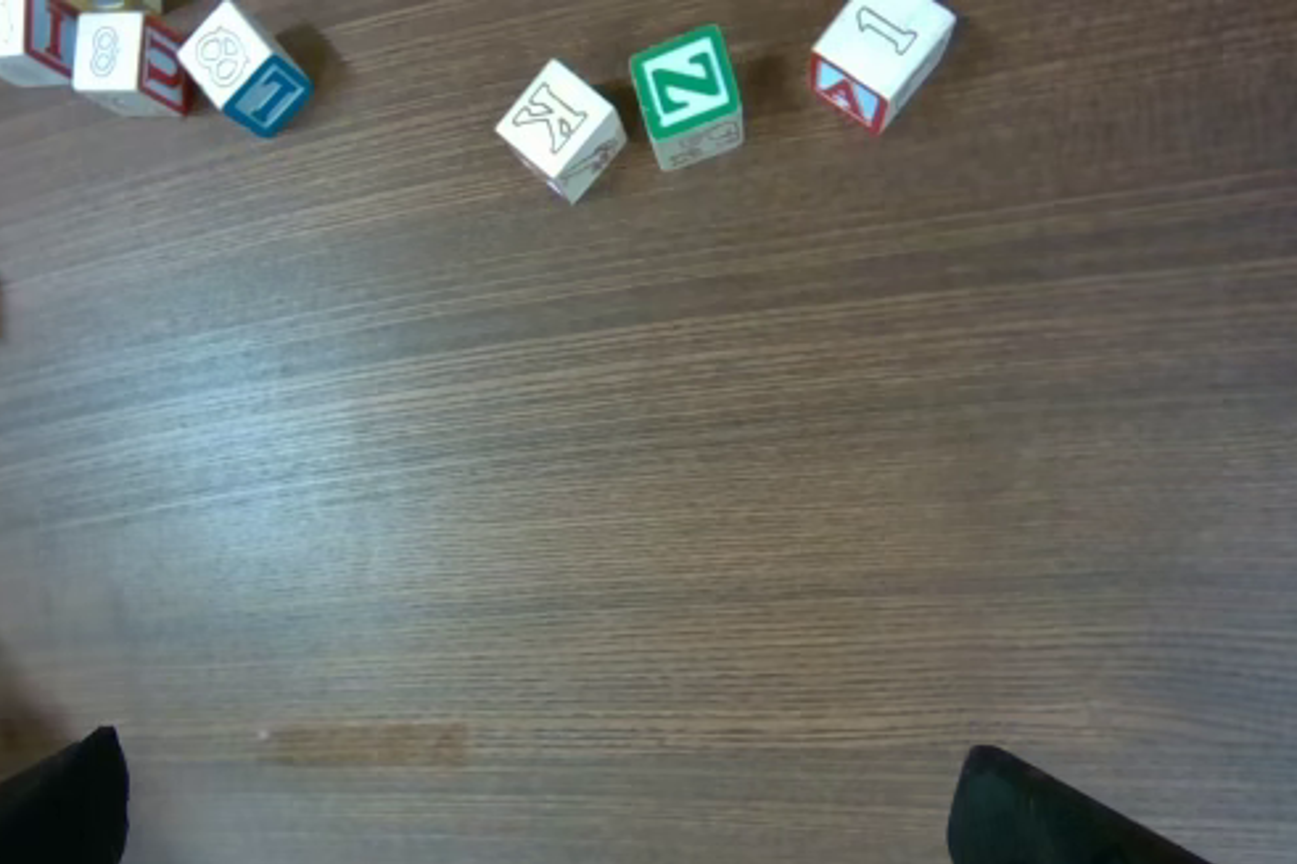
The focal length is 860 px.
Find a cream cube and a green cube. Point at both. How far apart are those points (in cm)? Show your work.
Cream cube: at (561, 128), depth: about 28.0 cm
Green cube: at (685, 70), depth: about 27.0 cm
Offset in the image plane: about 4.1 cm
Depth offset = 28.0 - 27.0 = 1.0 cm
Straight-line distance = sqrt(offset in the image plane^2 + depth offset^2) = sqrt(4.1^2 + 1.0^2) = 4.2 cm
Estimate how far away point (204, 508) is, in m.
0.35
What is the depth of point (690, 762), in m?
0.30
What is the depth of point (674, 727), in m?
0.30
